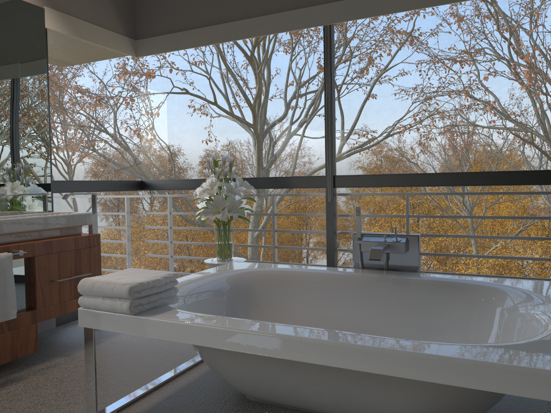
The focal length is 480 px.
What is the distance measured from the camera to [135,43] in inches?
167

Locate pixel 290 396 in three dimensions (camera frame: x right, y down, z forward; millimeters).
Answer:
(65, 823, 2020)

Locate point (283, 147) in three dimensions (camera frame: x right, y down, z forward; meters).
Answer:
(0.30, -1.98, 17.31)

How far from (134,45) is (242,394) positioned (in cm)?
321

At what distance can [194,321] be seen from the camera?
6.01 feet

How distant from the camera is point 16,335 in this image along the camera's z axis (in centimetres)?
272

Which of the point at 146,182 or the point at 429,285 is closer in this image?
the point at 429,285

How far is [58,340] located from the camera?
321 cm

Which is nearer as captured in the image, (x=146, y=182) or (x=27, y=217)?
(x=27, y=217)

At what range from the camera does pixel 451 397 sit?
5.56 feet

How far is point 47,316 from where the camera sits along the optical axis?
2894mm

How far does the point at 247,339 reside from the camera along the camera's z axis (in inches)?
67.2

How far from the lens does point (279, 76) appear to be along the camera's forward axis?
589 cm

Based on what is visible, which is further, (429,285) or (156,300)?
(429,285)

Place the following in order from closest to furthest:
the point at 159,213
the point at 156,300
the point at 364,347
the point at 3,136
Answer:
the point at 364,347 → the point at 156,300 → the point at 3,136 → the point at 159,213

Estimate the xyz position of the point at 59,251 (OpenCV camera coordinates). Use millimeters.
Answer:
(-1347, 313, 2975)

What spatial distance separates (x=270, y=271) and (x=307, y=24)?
1872 mm

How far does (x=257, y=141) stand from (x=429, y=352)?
14.8m

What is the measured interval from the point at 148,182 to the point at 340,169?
214 centimetres

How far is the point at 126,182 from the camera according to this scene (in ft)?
13.7

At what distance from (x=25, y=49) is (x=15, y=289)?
165 cm

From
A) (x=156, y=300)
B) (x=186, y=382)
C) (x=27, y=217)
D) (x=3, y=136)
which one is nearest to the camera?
(x=156, y=300)

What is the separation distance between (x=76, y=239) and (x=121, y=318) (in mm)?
1324
